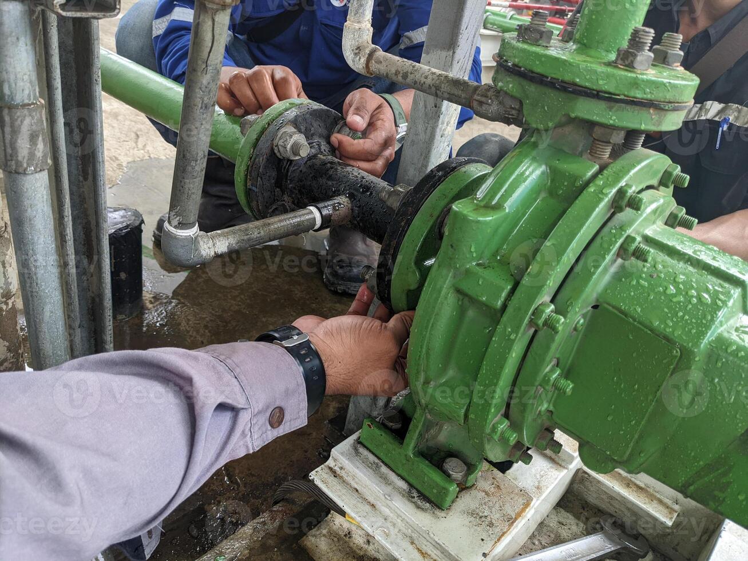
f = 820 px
1. The metal pipe elbow at (358, 46) width?
A: 2.8 cm
B: 1.9 cm
C: 4.2 cm
D: 1.3 cm
C
2. Quick check: width of the green painted pipe at (162, 101)?
A: 1.3 cm
B: 6.1 cm
C: 2.8 cm
B
3. Which object is physically larger, the black rubber flange at (584, 90) or the metal pipe elbow at (358, 46)?
A: the metal pipe elbow
B: the black rubber flange
B
4. From this vantage point, how far off is the metal pipe elbow at (358, 46)?
A: 55.3 cm
B: 148.3 cm
C: 90.5 cm
C
5. The green painted pipe at (162, 101) and the black rubber flange at (584, 90): which is further from the camera?
A: the green painted pipe
B: the black rubber flange
A
